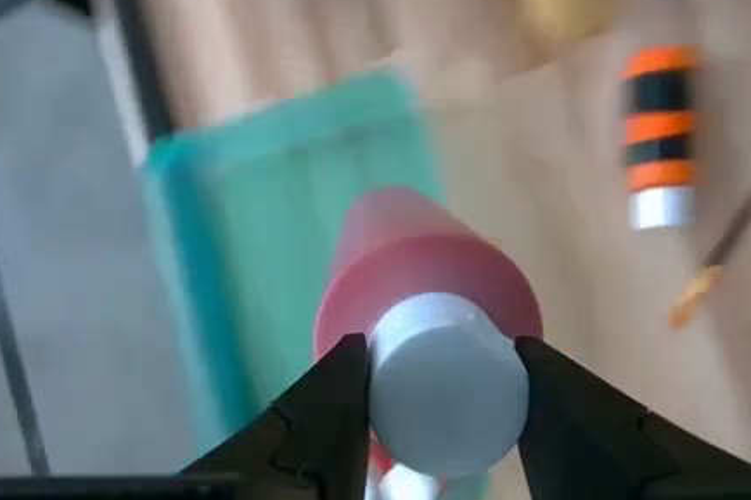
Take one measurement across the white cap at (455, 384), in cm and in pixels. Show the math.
Physical size ≈ 2.6 cm
Edge pixels: (371, 384), (526, 384)
Size in the image = 526 - 371 = 155 px
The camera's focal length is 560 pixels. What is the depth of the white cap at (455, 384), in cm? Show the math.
Depth = focal length * physical size / size in the image = 560 * 2.6 / 155 = 9.4 cm
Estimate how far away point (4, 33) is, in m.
1.553
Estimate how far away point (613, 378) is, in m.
0.351
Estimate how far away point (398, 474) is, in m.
0.292
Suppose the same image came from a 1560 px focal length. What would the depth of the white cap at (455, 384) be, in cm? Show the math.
Depth = focal length * physical size / size in the image = 1560 * 2.6 / 155 = 26.2 cm
